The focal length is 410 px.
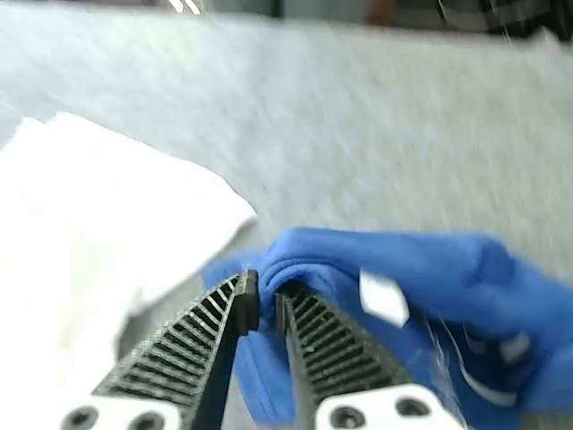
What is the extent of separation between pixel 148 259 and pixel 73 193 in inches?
3.59

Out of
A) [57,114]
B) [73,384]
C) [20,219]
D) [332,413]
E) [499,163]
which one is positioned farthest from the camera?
[57,114]

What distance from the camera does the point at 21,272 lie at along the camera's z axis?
0.266 m

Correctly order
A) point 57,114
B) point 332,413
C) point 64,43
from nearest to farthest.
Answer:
point 332,413
point 57,114
point 64,43

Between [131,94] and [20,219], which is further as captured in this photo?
[131,94]

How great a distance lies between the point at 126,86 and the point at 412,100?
29.0cm

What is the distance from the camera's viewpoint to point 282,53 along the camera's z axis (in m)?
0.438

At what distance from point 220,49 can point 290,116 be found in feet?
0.399

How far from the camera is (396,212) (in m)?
0.343

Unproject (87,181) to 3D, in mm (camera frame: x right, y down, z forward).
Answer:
(-165, -26, 355)

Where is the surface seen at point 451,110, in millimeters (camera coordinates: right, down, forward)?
(168, -97, 394)

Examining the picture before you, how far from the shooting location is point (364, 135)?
0.382 m

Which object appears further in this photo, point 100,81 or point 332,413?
point 100,81

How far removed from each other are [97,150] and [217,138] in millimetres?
108

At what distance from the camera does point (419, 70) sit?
16.53 inches

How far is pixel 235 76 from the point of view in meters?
0.423

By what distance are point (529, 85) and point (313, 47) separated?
0.724ft

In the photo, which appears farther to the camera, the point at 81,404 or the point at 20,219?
the point at 20,219

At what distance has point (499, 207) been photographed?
34.3 cm

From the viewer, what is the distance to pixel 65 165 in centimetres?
36.1

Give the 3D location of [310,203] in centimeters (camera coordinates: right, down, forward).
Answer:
(2.9, -0.6, 34.9)

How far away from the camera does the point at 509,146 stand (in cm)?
37.2

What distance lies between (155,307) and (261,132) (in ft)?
0.608
